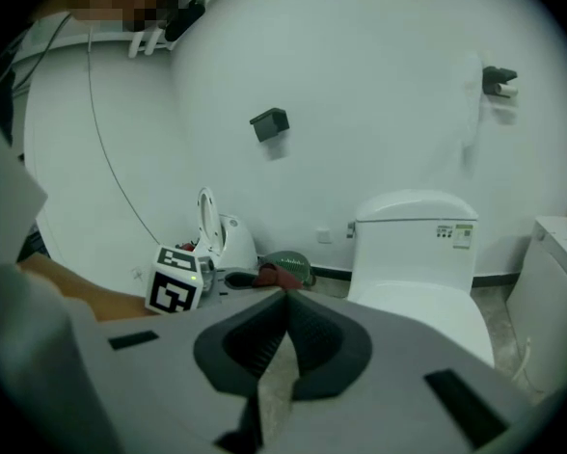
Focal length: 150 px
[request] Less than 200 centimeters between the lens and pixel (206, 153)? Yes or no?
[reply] yes
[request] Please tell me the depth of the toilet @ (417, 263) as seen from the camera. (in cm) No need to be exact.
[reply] about 33 centimeters
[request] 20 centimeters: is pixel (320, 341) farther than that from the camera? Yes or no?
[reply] no
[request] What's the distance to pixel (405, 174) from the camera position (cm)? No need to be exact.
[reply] about 51 centimeters
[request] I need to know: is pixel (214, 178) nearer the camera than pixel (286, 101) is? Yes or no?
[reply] no
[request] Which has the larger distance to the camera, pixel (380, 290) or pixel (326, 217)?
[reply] pixel (326, 217)
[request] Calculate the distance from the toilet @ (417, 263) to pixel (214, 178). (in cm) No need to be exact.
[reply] about 141 centimeters
